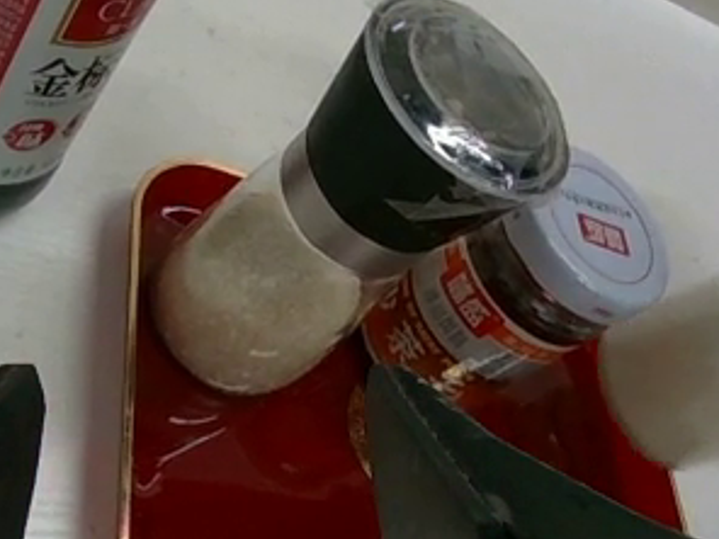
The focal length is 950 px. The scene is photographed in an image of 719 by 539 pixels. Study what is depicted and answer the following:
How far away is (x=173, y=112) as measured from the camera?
36.6cm

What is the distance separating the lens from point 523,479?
97 mm

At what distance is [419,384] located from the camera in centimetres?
13.3

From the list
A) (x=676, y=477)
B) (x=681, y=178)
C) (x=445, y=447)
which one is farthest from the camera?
(x=681, y=178)

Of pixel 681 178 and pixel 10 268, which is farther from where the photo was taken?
pixel 681 178

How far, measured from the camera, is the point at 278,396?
0.327 meters

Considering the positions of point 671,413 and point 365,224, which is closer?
point 365,224

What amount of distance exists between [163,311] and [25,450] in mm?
167

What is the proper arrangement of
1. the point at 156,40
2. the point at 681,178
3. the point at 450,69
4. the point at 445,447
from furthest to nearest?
1. the point at 681,178
2. the point at 156,40
3. the point at 450,69
4. the point at 445,447

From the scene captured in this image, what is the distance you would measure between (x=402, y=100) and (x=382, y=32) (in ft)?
0.068

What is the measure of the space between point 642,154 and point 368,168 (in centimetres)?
37.8

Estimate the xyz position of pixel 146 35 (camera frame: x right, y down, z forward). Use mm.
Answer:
(-87, -96, 379)

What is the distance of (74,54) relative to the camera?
0.232 metres

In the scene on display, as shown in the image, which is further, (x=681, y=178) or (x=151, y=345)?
(x=681, y=178)

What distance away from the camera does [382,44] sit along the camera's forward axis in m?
0.229

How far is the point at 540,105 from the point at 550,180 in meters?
0.026

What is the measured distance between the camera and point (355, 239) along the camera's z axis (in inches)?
9.86

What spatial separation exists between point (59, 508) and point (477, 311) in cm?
14.5

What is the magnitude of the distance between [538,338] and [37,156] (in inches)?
6.57

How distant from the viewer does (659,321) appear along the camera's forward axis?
1.145 feet

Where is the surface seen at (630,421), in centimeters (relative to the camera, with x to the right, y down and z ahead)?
(10.0, 5.7, 36.8)

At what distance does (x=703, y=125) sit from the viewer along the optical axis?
638mm

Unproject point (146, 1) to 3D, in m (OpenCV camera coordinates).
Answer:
(-0.053, -0.067, 0.232)
